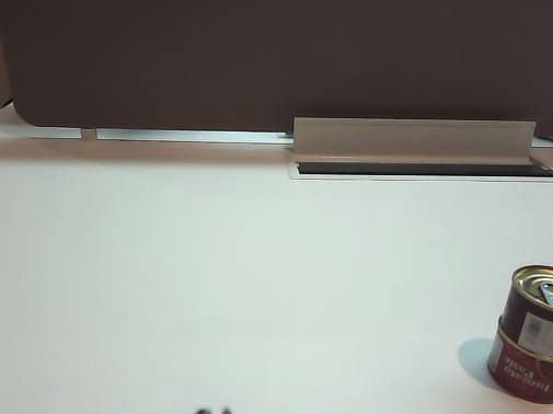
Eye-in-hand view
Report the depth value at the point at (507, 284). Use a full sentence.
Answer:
The point at (507, 284) lies at roughly 0.464 m from the camera.
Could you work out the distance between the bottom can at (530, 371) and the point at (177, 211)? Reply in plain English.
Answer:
Straight-line distance, the bottom can at (530, 371) to the point at (177, 211): 0.394 m.
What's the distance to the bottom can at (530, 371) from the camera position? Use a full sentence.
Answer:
The bottom can at (530, 371) sits 0.324 m from the camera.
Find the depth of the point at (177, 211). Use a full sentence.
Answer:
The distance from the camera to the point at (177, 211) comes out to 0.582 m.
